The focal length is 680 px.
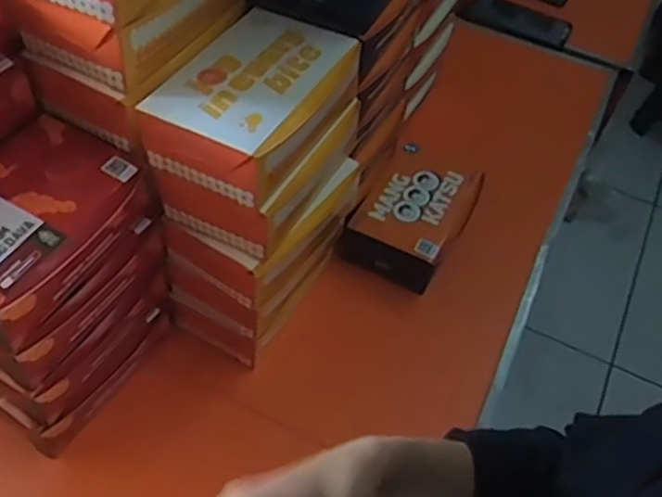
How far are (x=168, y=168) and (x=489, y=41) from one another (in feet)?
2.58

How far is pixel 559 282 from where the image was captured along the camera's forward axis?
1675mm

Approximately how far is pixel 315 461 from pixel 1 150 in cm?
39.0

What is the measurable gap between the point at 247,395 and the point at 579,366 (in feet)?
4.36

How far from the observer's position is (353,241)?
0.81 meters

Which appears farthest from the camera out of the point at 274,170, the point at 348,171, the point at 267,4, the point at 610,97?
the point at 610,97

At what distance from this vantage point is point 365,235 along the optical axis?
0.79 meters

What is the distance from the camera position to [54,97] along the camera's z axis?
0.58 meters

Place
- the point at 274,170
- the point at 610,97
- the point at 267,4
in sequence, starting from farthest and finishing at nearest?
the point at 610,97, the point at 267,4, the point at 274,170

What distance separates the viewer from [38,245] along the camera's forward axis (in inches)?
20.22

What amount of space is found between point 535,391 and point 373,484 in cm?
164.3

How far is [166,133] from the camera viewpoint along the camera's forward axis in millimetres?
531

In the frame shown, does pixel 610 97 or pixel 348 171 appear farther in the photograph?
pixel 610 97

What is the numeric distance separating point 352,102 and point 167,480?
44.2cm

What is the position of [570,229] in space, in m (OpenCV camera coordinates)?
(0.548, -0.043, 1.557)

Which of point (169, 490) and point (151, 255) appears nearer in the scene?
point (151, 255)

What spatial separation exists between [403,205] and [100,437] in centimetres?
43.1

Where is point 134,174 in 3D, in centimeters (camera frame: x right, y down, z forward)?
(-16.4, -6.2, 57.0)

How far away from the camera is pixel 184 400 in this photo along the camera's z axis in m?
0.74

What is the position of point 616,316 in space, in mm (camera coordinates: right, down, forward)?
(717, 171, 1712)

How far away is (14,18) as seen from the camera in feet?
1.76

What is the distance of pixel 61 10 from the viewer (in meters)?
0.50

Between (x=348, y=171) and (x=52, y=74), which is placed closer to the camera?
(x=52, y=74)
